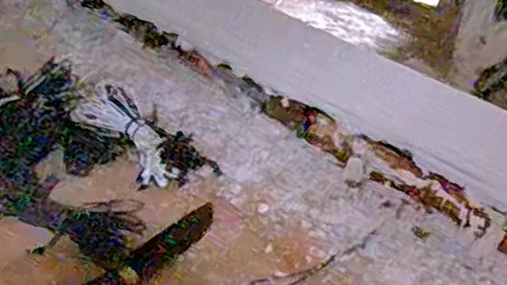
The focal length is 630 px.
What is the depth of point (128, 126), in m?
0.59
